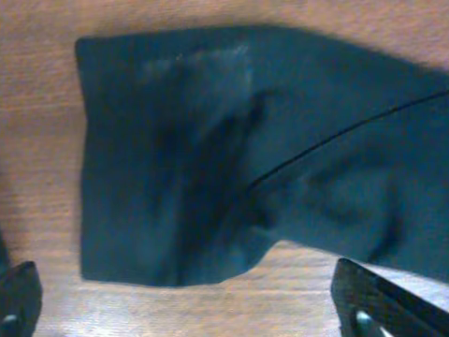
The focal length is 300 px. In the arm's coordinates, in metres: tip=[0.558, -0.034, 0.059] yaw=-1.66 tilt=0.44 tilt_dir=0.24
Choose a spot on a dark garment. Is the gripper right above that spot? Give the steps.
Dark garment: at (274, 135)
Spot straight below the gripper: (204, 230)
Gap right in the picture ≈ 0.033 m
Gap up in the picture ≈ 0.049 m
Picture right, in the arm's axes = (cos(yaw), sin(yaw)) = (cos(-1.66), sin(-1.66)) = (-0.089, -0.996)
Picture up, in the arm's axes = (-sin(yaw), cos(yaw)) = (0.996, -0.089)
Move = gap right × picture right + gap up × picture up = 0.033 × (-0.089, -0.996) + 0.049 × (0.996, -0.089) = (0.046, -0.037) m
Goal = tip + move = (0.558, -0.034) + (0.046, -0.037) = (0.604, -0.071) m
Distance to move = √(0.046² + (-0.037)²) = 0.059 m
Lined up (within 0.02 m)? 0.059 ≥ 0.02, so no
